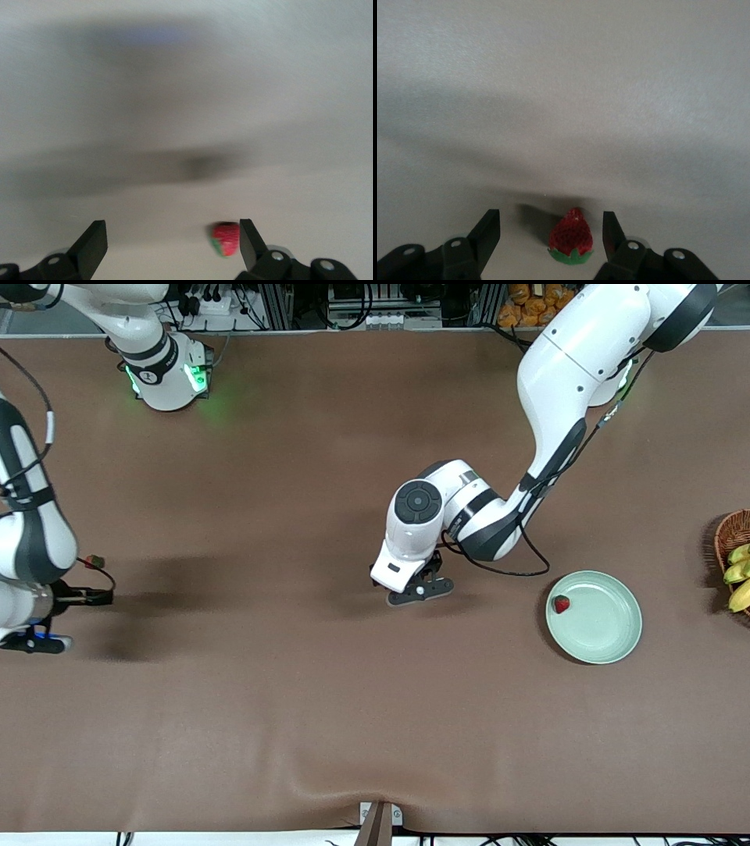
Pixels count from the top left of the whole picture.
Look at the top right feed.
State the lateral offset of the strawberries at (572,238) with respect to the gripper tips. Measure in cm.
right: 1.5
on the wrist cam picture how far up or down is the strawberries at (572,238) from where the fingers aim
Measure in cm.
down: 0.3
